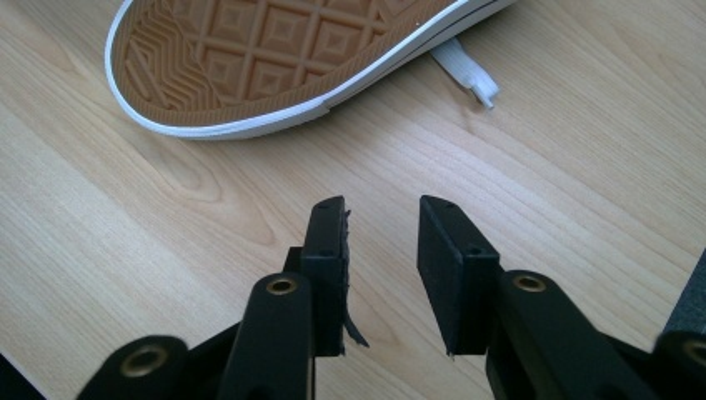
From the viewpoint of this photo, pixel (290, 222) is 19 centimetres away.
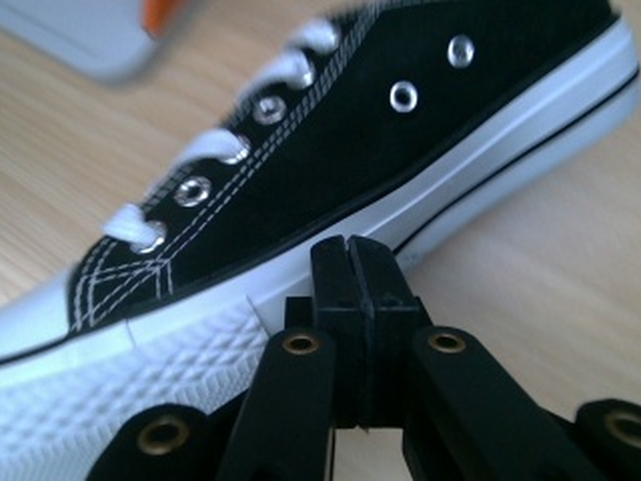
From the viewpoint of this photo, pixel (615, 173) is 21 centimetres away.
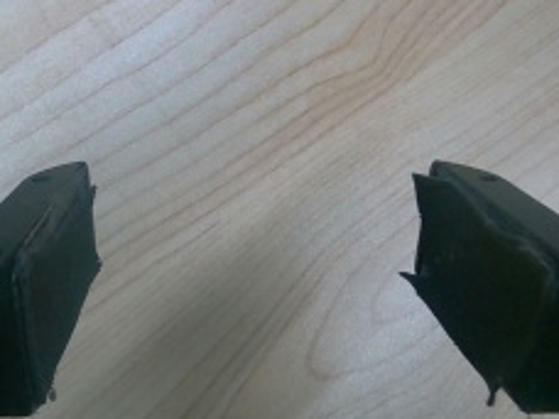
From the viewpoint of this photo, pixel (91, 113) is 14 centimetres away.
